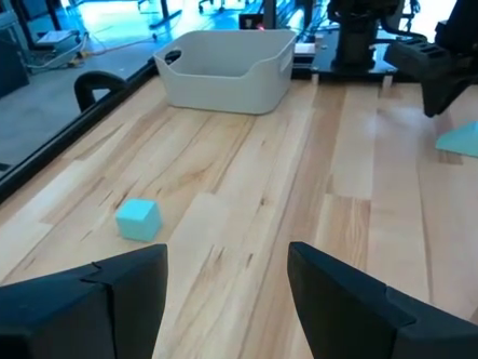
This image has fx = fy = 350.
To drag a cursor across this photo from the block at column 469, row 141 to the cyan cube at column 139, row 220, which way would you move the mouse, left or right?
left
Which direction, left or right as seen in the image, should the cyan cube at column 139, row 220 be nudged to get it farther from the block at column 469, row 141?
left
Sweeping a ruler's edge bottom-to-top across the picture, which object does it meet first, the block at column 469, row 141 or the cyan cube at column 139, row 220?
the cyan cube
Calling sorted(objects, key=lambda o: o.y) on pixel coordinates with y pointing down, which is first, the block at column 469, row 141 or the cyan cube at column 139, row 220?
the block
